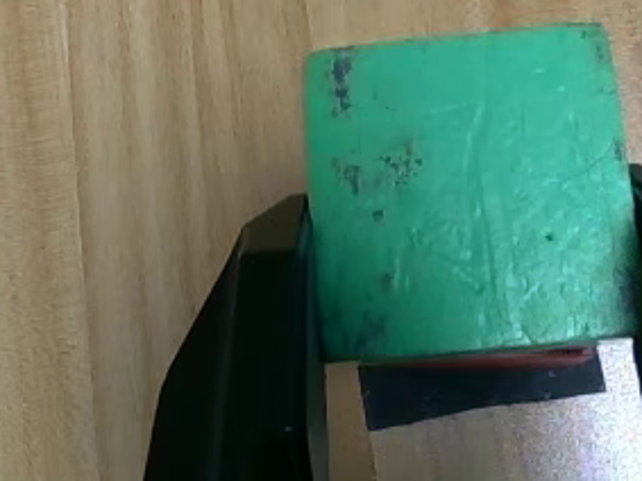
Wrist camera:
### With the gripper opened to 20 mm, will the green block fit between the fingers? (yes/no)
no

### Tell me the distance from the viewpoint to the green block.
The green block is at a depth of 110 mm.

